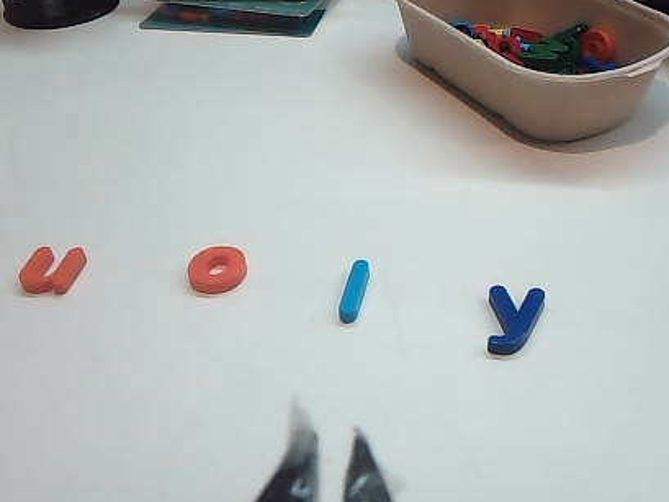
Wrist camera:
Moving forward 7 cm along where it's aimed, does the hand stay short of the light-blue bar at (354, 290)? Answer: yes
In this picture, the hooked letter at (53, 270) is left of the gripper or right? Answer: My answer: left.
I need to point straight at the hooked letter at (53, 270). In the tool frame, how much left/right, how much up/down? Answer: The alignment correction needed for the hooked letter at (53, 270) in the gripper's frame is 14.6 cm to the left and 12.8 cm down.
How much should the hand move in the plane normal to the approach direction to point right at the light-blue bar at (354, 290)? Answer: Go 1.4 cm to the left and 12.2 cm down.
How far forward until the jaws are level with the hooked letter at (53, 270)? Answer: 18.7 cm from the fingertips.
